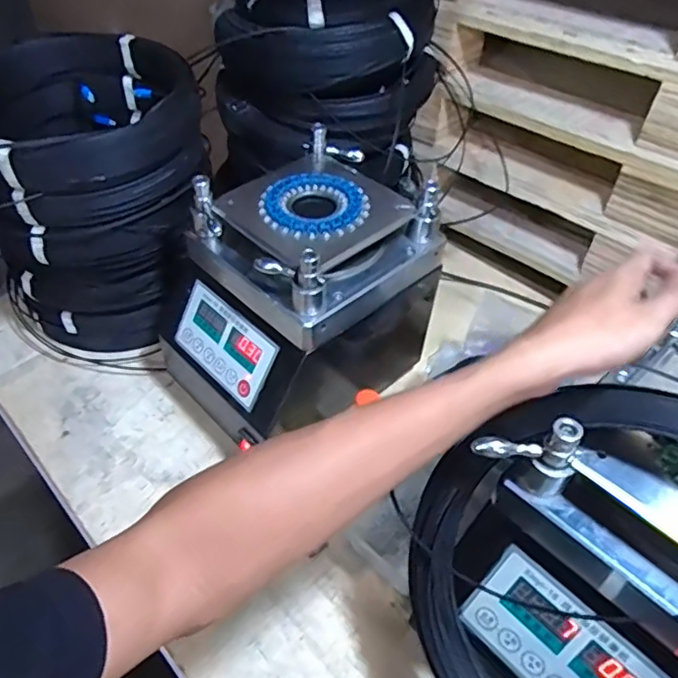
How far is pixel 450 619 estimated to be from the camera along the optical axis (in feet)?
1.54

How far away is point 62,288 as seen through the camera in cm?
74.3

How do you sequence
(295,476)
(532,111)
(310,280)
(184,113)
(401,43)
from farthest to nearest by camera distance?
(532,111) > (401,43) > (184,113) > (310,280) > (295,476)

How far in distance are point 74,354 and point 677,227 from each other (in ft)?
2.97

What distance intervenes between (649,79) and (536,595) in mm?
708

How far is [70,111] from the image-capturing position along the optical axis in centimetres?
84.0

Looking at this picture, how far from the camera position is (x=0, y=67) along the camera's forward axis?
739mm

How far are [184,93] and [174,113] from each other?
0.03 meters

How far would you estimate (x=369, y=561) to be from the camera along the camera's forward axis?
629 millimetres

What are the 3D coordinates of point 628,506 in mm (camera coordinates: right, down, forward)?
(196, 115, 413)

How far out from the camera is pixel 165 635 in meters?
0.29

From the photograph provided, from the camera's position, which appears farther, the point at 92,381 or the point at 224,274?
the point at 92,381

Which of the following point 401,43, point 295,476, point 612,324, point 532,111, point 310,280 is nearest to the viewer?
point 295,476

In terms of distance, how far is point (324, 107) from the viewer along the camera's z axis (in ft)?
2.84

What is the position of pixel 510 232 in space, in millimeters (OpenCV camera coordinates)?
(320, -200, 1139)

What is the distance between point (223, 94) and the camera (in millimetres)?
908

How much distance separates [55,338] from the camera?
81.7cm

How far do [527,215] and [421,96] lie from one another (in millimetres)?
312

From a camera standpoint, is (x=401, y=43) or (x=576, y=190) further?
(x=576, y=190)

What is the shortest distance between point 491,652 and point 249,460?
11.75 inches

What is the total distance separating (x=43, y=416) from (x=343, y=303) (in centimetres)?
46.5

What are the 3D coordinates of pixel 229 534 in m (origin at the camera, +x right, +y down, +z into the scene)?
(-0.063, 0.112, 0.322)

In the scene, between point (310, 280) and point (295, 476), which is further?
point (310, 280)
